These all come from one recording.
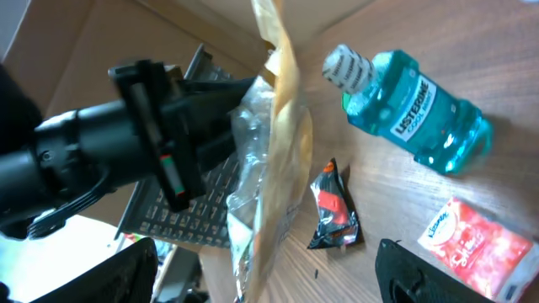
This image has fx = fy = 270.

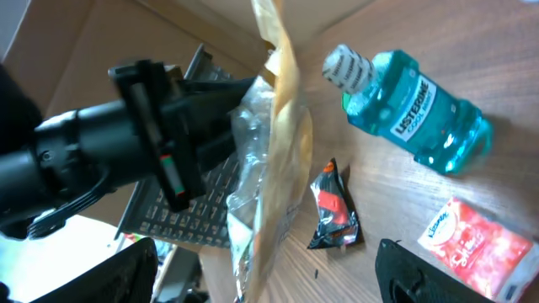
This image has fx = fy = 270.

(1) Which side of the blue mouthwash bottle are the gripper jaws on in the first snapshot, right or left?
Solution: Left.
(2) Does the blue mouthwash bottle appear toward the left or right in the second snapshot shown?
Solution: Right.
